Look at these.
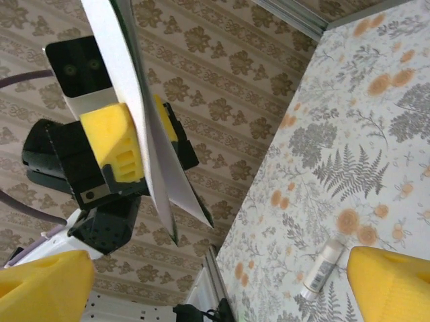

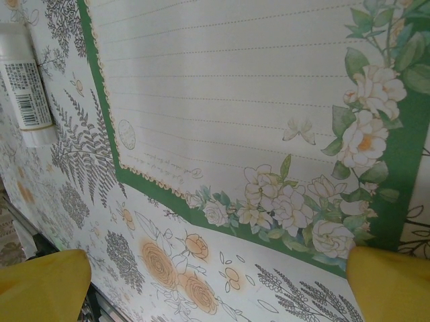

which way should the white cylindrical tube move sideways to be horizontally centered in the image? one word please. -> Right
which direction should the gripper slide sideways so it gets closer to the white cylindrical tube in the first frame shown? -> Right
